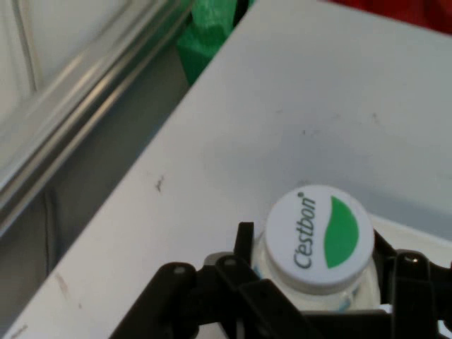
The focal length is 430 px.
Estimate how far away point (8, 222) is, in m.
0.52
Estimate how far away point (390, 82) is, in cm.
46.1
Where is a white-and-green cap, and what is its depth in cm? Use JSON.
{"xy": [319, 229], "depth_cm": 14.6}
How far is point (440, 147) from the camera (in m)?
0.41
